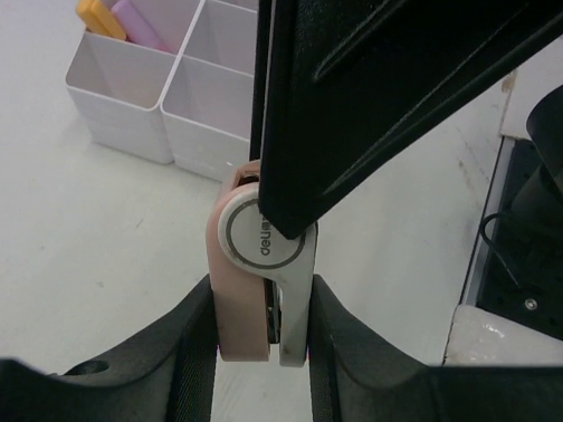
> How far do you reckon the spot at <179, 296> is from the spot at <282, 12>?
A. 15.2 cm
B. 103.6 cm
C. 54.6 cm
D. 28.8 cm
D.
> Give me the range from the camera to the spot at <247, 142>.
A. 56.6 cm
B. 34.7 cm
B.
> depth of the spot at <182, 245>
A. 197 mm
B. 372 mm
B.
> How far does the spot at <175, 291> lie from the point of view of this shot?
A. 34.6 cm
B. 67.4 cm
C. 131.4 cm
A.
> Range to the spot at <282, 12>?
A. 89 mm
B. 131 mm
A.
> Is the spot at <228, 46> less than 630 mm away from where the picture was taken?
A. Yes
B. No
A.
